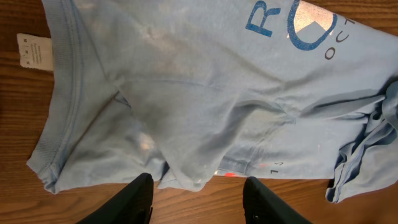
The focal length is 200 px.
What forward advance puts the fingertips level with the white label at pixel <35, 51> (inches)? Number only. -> 3.8
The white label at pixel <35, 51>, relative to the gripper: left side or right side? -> left
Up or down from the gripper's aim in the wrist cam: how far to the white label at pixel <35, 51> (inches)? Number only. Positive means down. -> -1.8
